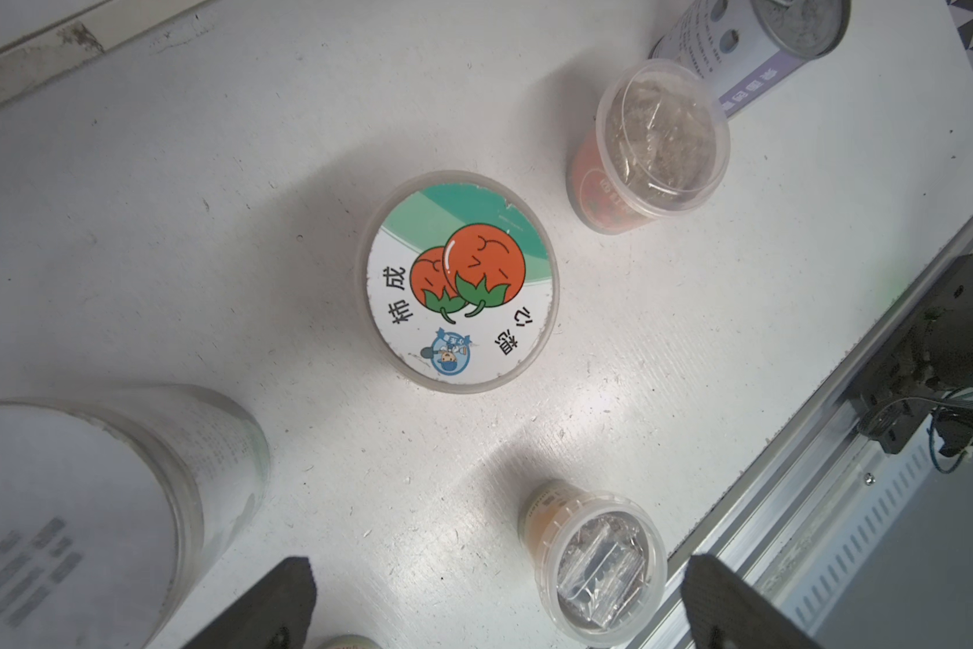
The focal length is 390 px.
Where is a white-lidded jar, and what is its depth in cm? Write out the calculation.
Location: (591, 540)
Opposite edges: (536, 579), (661, 538)
Span in the image = √((661 - 536)² + (579 - 538)²) = 132 px
Real span ≈ 7.0 cm
Distance from the camera = focal length × real span / span in the image = 390 × 7.0 / 132 = 20.7 cm
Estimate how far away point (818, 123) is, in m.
0.329
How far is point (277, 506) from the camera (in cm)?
21.2
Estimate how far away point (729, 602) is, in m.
0.074
